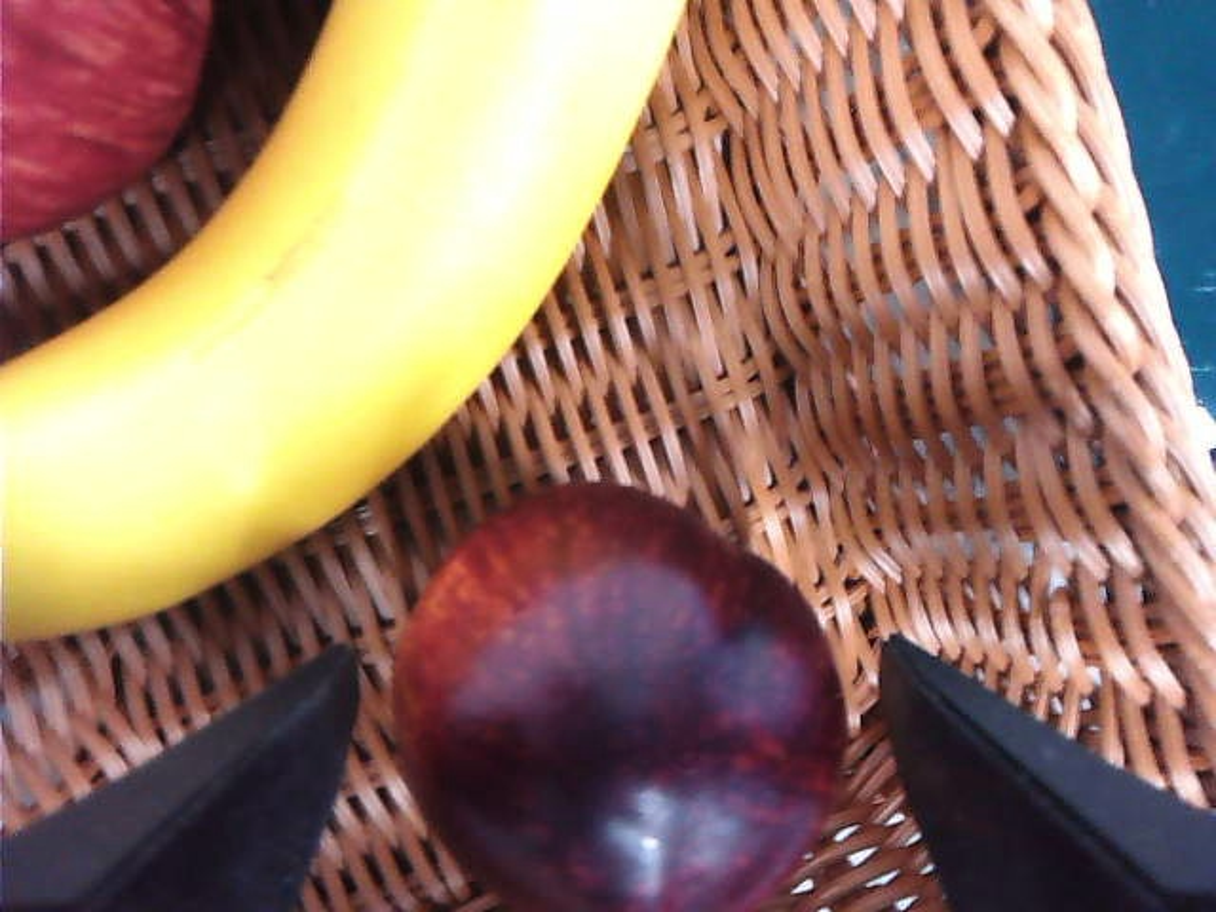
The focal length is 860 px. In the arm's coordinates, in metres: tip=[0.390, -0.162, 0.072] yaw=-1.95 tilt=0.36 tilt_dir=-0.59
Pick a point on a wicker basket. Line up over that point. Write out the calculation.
Wicker basket: pixel (855, 318)
Going straight down, the gripper lands at: (629, 664)
Gap right in the image ≈ 0.038 m
Gap up in the image ≈ 0.052 m
Image right, in the arm's axes = (cos(yaw), sin(yaw)) = (cos(-1.95), sin(-1.95)) = (-0.370, -0.929)
Image up, in the arm's axes = (-sin(yaw), cos(yaw)) = (0.929, -0.370)
Move = gap right × image right + gap up × image up = 0.038 × (-0.370, -0.929) + 0.052 × (0.929, -0.370) = (0.034, -0.055) m
New position = tip + move = (0.390, -0.162) + (0.034, -0.055) = (0.424, -0.217) m
Distance to move = √(0.034² + (-0.055)²) = 0.065 m
Lined up to begin with (within 0.02 m)? 0.065 ≥ 0.02, so no
